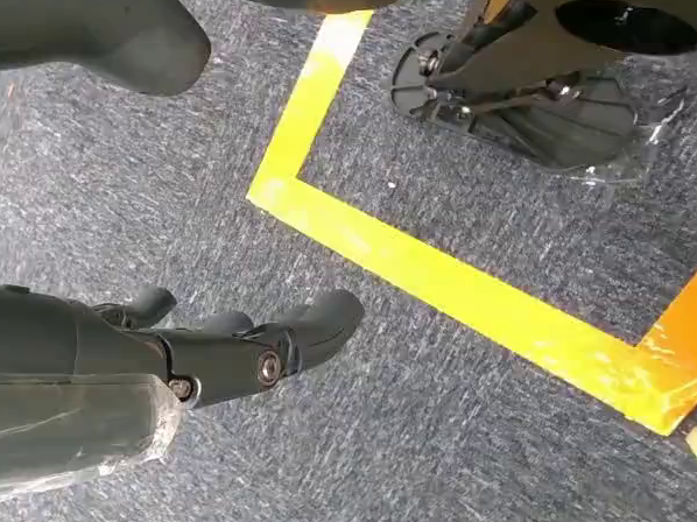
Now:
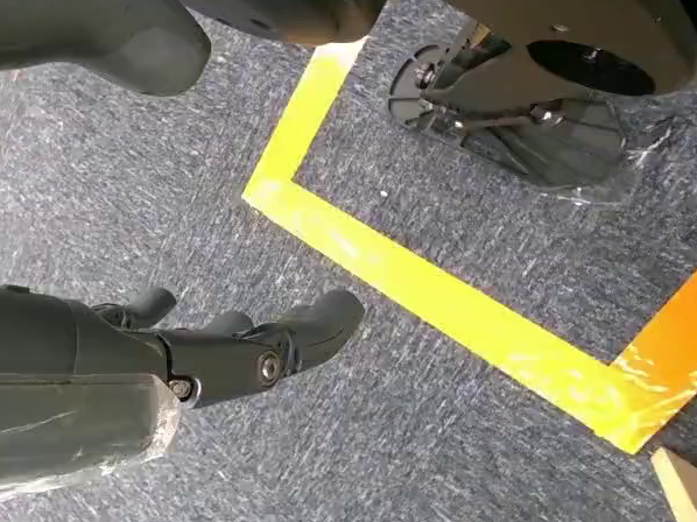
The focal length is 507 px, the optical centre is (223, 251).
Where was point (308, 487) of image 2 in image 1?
[331, 489]
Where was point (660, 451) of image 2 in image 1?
[695, 431]
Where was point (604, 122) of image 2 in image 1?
[615, 99]
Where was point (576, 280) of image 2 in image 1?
[595, 261]
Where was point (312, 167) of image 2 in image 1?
[317, 162]
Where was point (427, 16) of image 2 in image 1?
[425, 4]
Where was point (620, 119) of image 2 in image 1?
[631, 95]
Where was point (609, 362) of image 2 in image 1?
[635, 343]
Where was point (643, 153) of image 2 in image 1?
[657, 127]
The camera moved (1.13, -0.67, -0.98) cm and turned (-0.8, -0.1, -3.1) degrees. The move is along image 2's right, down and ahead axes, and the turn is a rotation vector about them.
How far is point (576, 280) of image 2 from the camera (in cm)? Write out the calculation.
In image 1: (595, 261)
Lens distortion: small
Without the rotation = (595, 261) rotated by (0.8, 0.1, 3.1) degrees = (595, 274)
Parallax in x = 595 - 576 = 19 px
Pixels from centre = 595 - 223 = 372 px
Depth = (focal length * move right - pixels from centre * move ahead) / parallax = (507 * 1.13 - 372 * (-0.98)) / 19 = (572.91 - (-364.56)) / 19 = 937.47 / 19 = 49.3 cm
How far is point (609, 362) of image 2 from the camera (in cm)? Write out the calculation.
In image 1: (635, 343)
Lens distortion: small
Without the rotation = (635, 343) rotated by (0.8, 0.1, 3.1) degrees = (630, 358)
Parallax in x = 630 - 609 = 21 px
Pixels from centre = 630 - 223 = 407 px
Depth = (focal length * move right - pixels from centre * move ahead) / parallax = (507 * 1.13 - 407 * (-0.98)) / 21 = (572.91 - (-398.86)) / 21 = 971.77 / 21 = 46.3 cm
